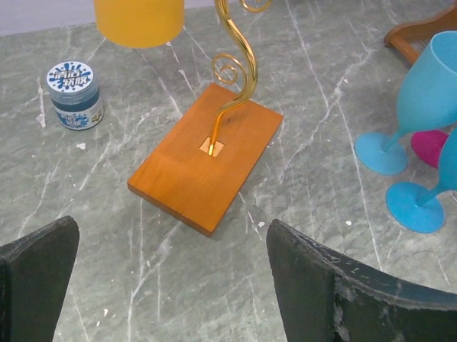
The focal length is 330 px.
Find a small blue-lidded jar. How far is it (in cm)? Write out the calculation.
Position in the image: (72, 79)
Endpoints: (65, 61), (86, 128)
Size in pixels = √((86 − 65)² + (128 − 61)²) = 70 px
Physical size ≈ 9.0 cm
Depth = focal length × physical size ÷ size in pixels = 330 × 9.0 ÷ 70 = 42.4 cm
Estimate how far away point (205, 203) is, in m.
0.393
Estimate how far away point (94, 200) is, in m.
0.409
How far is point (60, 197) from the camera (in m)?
0.409
